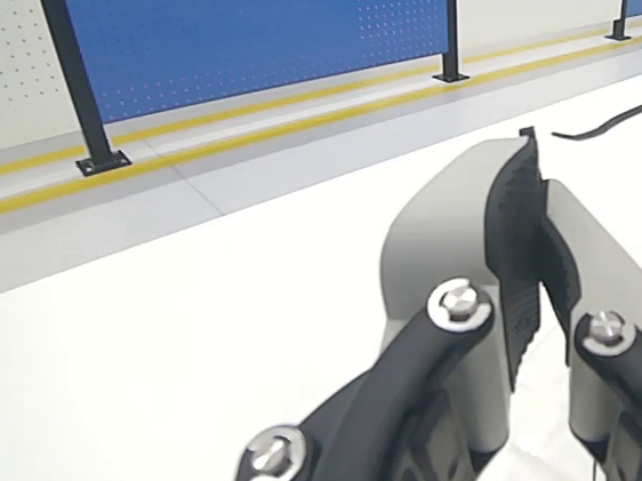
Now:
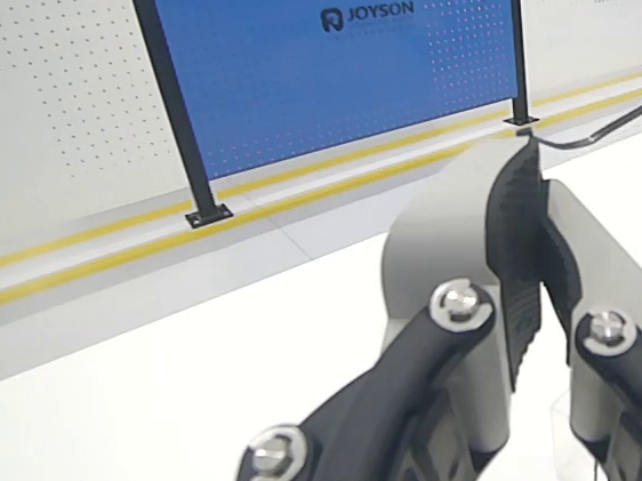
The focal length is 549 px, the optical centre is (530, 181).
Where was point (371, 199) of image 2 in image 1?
[288, 152]
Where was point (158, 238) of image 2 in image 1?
[45, 185]
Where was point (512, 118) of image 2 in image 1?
[441, 74]
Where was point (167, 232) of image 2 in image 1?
[55, 179]
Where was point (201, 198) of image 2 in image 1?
[94, 143]
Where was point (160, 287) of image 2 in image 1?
[49, 242]
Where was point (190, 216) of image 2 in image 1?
[81, 163]
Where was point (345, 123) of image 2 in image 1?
[263, 71]
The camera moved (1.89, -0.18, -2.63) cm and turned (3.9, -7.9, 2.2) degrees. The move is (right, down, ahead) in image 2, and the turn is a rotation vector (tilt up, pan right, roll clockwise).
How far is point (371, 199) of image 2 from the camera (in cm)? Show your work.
Match in image 1: (288, 152)
Lens distortion: small
Corrected for the turn = (288, 152) rotated by (-3.9, 7.9, -2.2) degrees = (374, 197)
Shift in x = 374 − 371 = 3 px, too small to triangulate
Estimated depth ≈ 206.1 cm
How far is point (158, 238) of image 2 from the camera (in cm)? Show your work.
Match in image 1: (45, 185)
Lens distortion: too large to triangulate
Estimated depth ≈ 179.8 cm
